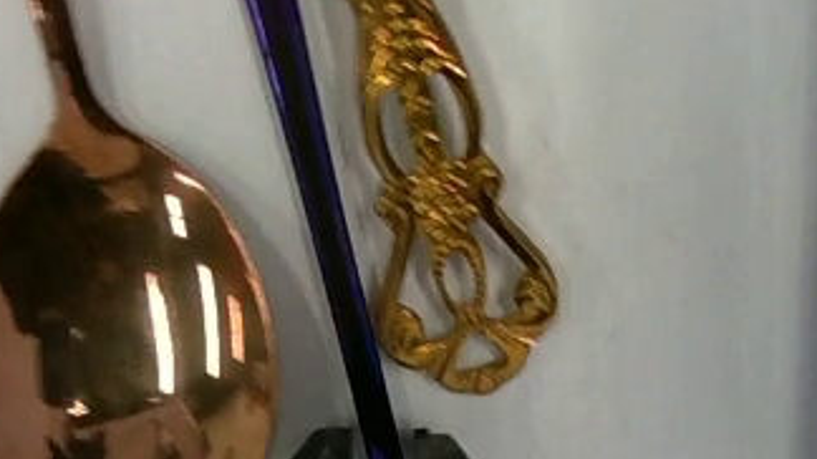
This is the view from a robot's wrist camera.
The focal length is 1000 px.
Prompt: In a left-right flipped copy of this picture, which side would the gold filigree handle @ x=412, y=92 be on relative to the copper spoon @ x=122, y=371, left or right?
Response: left

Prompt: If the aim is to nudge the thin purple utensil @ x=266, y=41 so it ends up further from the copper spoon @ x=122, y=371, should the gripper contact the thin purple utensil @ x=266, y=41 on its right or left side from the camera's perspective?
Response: left

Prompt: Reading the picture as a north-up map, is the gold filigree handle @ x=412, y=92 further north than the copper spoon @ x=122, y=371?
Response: yes

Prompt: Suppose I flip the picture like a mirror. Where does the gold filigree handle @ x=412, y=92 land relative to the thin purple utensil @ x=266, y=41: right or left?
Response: left

